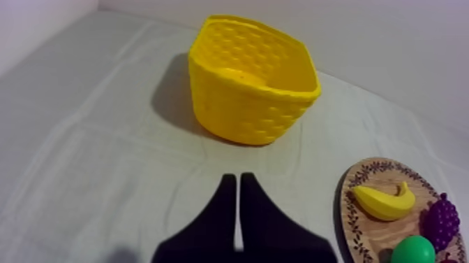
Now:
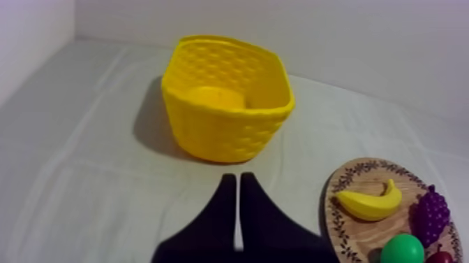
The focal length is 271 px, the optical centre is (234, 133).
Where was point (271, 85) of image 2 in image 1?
[295, 73]
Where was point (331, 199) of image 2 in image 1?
[347, 193]
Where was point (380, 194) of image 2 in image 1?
[394, 194]
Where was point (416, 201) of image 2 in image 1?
[427, 208]
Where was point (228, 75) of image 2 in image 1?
[252, 59]
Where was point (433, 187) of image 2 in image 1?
[444, 195]
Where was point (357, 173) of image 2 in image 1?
[373, 172]
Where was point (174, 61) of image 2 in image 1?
[201, 36]
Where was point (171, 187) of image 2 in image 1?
[186, 162]
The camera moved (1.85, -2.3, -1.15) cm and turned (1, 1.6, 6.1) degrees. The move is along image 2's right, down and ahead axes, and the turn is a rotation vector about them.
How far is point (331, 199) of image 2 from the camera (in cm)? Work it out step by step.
Match in image 1: (347, 193)
Lens distortion: too large to triangulate
Depth by eye ≈ 39.4 cm
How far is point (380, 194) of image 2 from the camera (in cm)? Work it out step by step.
Match in image 1: (394, 194)
Lens distortion: too large to triangulate
Depth by eye ≈ 43.9 cm
